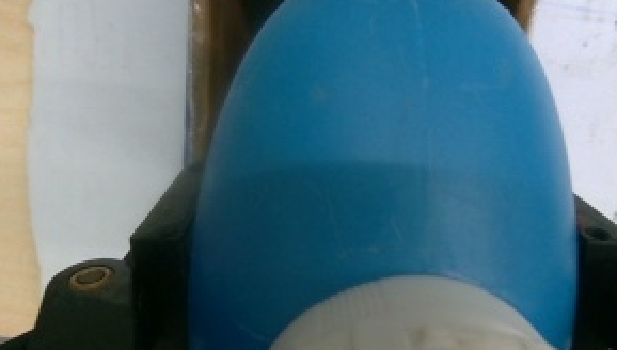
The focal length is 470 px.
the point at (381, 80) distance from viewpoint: 6.9 cm
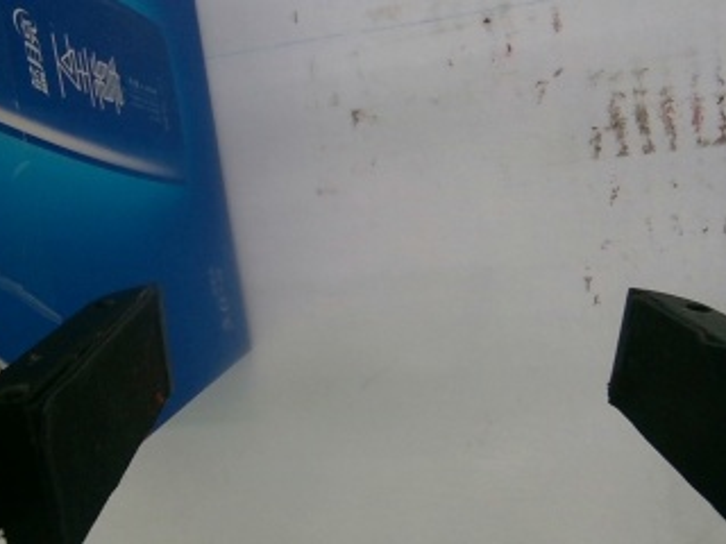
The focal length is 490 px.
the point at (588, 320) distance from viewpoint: 25.7 cm
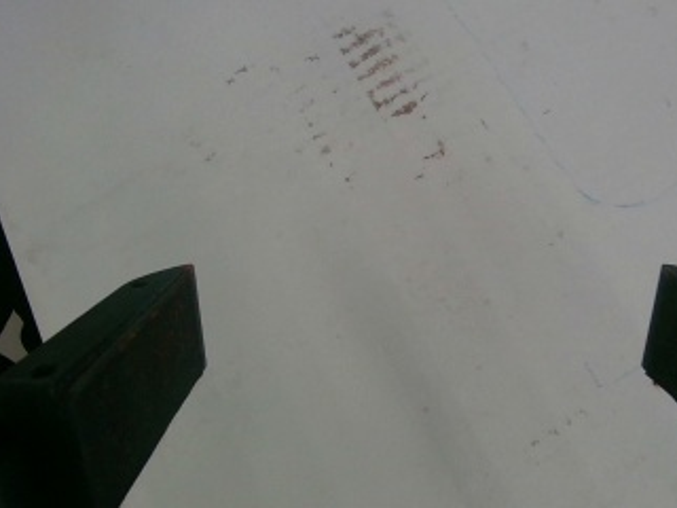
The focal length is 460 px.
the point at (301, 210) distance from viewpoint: 26.6 cm
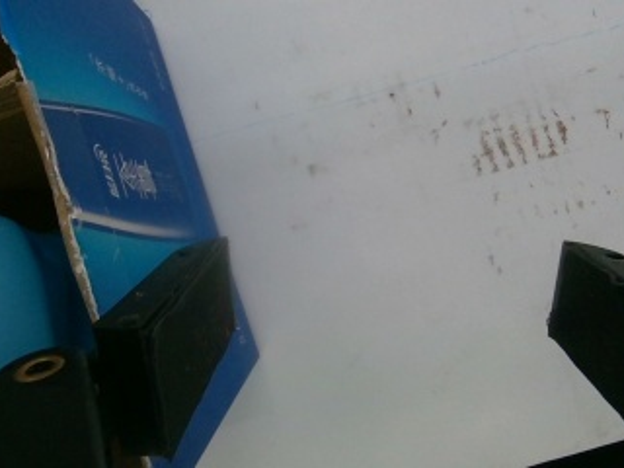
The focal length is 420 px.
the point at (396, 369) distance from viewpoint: 30.6 cm
